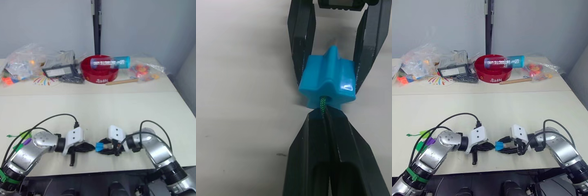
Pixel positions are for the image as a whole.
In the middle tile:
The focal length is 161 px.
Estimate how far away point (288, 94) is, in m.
0.111
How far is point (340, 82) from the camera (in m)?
0.093
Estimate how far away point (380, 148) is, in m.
0.095
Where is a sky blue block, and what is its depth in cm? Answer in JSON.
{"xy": [328, 81], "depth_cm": 8.6}
